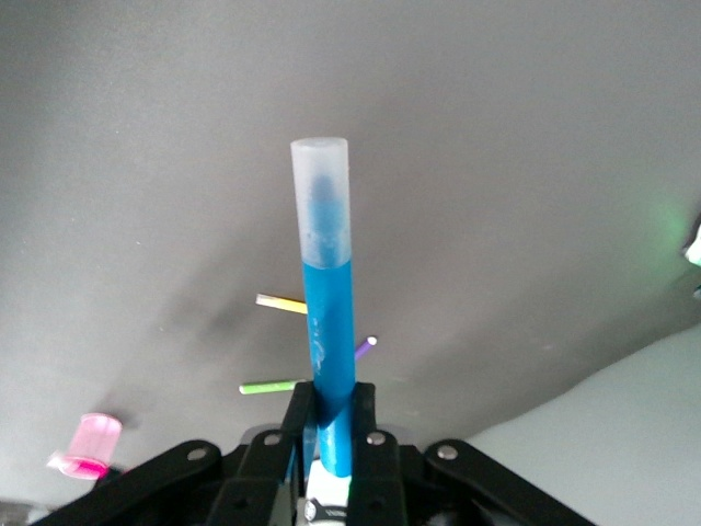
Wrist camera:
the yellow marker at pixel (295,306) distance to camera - 678 mm
